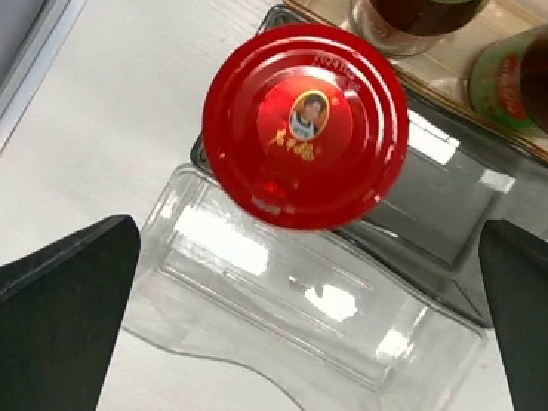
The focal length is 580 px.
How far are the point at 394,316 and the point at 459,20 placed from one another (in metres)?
0.181

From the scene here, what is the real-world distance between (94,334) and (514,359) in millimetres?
90

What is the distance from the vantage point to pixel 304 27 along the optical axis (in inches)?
6.90

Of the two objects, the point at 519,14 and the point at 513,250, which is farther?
the point at 519,14

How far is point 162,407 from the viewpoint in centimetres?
34.1

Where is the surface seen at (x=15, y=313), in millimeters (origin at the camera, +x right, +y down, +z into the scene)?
(-41, 17, 99)

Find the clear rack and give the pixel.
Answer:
[307,346]

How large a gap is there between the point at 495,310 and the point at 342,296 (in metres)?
0.195

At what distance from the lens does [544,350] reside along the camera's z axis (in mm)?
103

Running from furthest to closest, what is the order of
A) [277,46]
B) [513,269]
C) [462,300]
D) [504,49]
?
[462,300] > [504,49] > [277,46] > [513,269]

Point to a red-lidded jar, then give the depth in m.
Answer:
(304, 126), 0.178 m

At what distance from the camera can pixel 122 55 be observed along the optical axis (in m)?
0.317

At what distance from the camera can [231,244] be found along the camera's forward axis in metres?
0.325

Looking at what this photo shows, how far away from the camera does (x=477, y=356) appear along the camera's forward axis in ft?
1.076

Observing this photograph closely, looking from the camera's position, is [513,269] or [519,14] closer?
[513,269]

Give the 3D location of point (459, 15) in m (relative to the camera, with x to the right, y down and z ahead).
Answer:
(0.065, -0.066, 0.194)

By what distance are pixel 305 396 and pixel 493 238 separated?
227 millimetres

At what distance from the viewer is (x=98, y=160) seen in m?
0.325

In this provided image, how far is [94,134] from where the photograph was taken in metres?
0.323
